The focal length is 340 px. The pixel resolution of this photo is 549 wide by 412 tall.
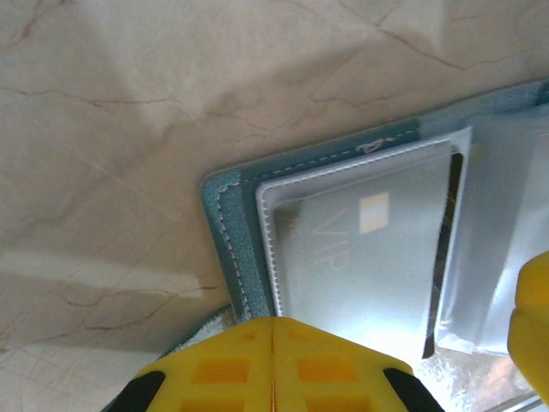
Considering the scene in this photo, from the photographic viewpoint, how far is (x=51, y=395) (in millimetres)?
90

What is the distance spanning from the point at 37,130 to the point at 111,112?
0.53 inches

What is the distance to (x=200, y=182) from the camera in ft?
0.254

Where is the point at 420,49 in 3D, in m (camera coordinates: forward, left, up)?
(0.081, -0.037, 0.038)

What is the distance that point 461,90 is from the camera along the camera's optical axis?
0.299 ft

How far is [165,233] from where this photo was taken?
80 millimetres

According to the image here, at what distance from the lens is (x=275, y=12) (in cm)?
6.7

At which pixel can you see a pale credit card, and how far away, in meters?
[369, 249], 0.097 meters

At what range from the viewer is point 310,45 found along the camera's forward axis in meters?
0.072

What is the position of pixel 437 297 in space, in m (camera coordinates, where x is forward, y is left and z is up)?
(0.120, -0.061, -0.032)

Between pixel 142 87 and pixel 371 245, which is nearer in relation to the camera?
pixel 142 87

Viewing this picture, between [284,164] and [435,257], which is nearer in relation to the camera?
[284,164]

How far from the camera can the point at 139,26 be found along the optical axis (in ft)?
0.197

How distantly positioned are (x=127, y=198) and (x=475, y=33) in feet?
0.309

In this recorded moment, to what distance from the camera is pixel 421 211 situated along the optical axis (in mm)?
98

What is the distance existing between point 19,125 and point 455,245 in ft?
0.400

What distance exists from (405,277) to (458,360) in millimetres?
92

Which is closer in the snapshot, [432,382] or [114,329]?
[114,329]
